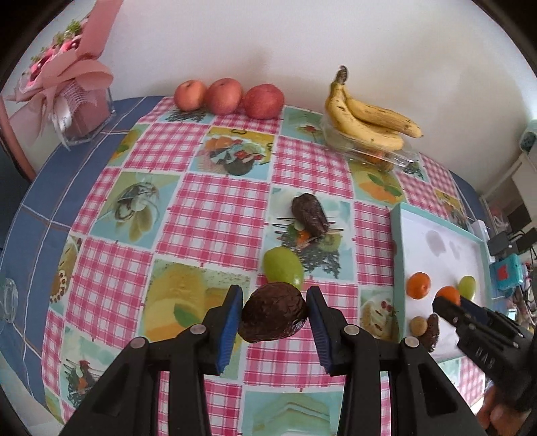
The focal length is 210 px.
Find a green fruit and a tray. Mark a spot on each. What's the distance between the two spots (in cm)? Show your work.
Green fruit: pixel (282, 265), depth ≈ 19.5 cm
Tray: pixel (431, 246), depth ≈ 26.8 cm
Difference in the image plane ≈ 25.6 cm
Depth difference = 26.8 - 19.5 = 7.3 cm
Total distance = √(difference in the image plane² + depth difference²) = √(25.6² + 7.3²) = 26.6 cm
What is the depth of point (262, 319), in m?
0.10
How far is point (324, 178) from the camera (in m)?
0.29
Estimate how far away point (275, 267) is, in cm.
19.5
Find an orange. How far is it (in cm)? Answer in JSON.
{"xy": [418, 285], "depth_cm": 20.8}
